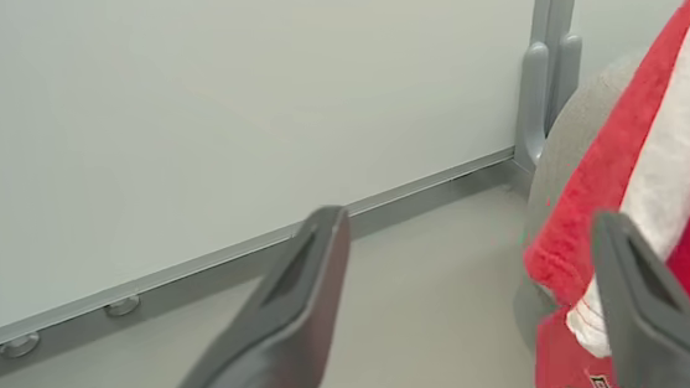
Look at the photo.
Question: The surface at x=398, y=89 is how far from the camera?
A: 71.5 cm B: 44.7 cm
Answer: A: 71.5 cm

Question: Given the surface at x=550, y=66 and the surface at x=136, y=208, return the one closer to the camera.
A: the surface at x=550, y=66 B: the surface at x=136, y=208
Answer: B: the surface at x=136, y=208

Question: ok so the surface at x=623, y=259 and the surface at x=486, y=3, which one is further away from the camera in this shot
A: the surface at x=623, y=259 B: the surface at x=486, y=3
Answer: B: the surface at x=486, y=3

Question: What's the range from the camera to the surface at x=252, y=336?
A: 4.8 cm B: 8.1 cm
Answer: B: 8.1 cm

Question: need distance the surface at x=252, y=336 to the surface at x=688, y=97
A: 17.6 cm B: 12.1 cm
Answer: A: 17.6 cm

